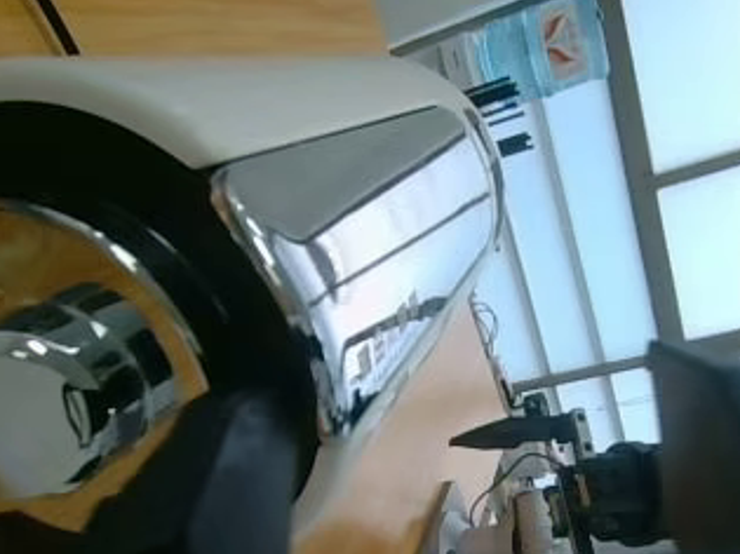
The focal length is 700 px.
Input: Looking at this photo, is the spot at [447, 210] or the spot at [630, 545] farther from where the picture was taken?
Output: The spot at [630, 545]
Input: Looking at this photo, is the spot at [69, 102] or the spot at [604, 226] farther from where the picture was taken?
Output: The spot at [604, 226]
Input: Looking at this photo, is the spot at [17, 372] or the spot at [666, 92] farther from where the picture was taken?
Output: The spot at [666, 92]
